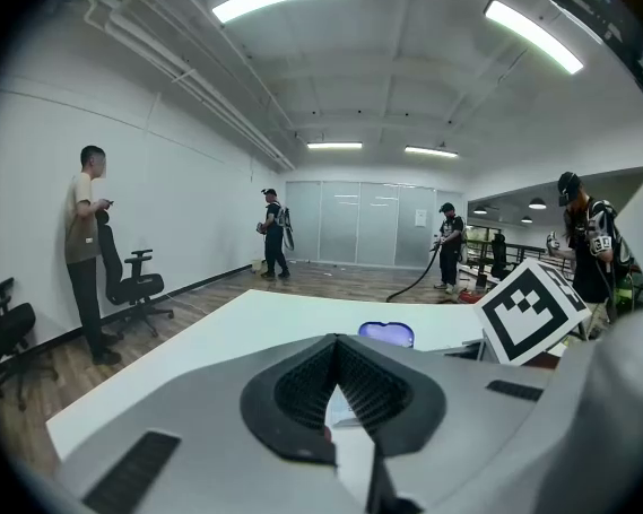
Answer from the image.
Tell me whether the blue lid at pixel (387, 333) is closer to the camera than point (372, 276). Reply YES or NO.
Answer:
YES
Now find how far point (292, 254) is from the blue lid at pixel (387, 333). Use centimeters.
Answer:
463 centimeters
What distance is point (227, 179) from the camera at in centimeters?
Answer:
278 centimeters
